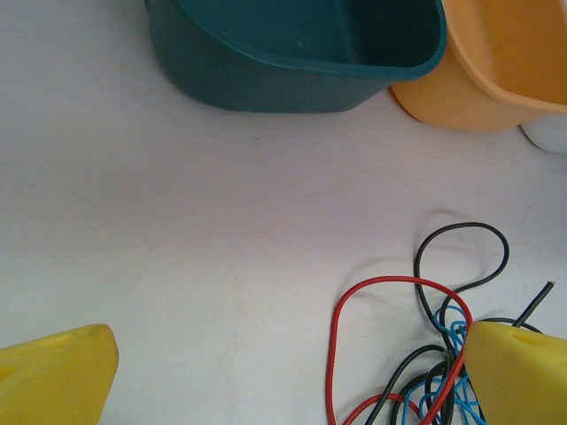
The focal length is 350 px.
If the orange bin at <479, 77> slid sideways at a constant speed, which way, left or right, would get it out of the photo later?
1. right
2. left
2
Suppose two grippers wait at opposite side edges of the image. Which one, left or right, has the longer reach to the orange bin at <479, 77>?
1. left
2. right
1
